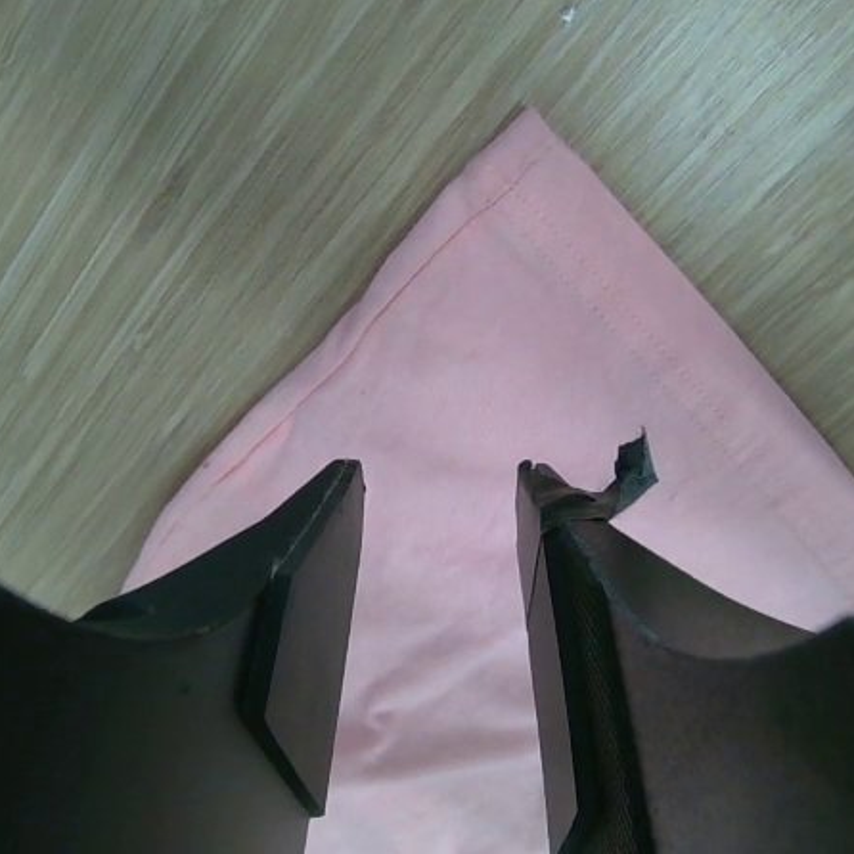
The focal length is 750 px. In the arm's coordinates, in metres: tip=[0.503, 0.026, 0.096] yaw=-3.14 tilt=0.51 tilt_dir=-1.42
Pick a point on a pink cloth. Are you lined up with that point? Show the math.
Pink cloth: pixel (531, 328)
Spot straight below the gripper: (464, 359)
Error right in the picture ≈ 0.019 m
Error up in the picture ≈ 0.010 m
Picture right, in the arm's axes = (cos(yaw), sin(yaw)) = (cos(-3.14), sin(-3.14)) = (-1.000, -0.002)
Picture up, in the arm's axes = (-sin(yaw), cos(yaw)) = (0.002, -1.000)
Move = error right · picture right + error up · picture up = 0.019 · (-1.000, -0.002) + 0.010 · (0.002, -1.000) = (-0.019, -0.010) m
New position = tip + move = (0.503, 0.026) + (-0.019, -0.010) = (0.484, 0.016) m
Length of the move = √((-0.019)² + (-0.010)²) = 0.021 m
Lined up (within 0.02 m)? 0.021 ≥ 0.02, so no
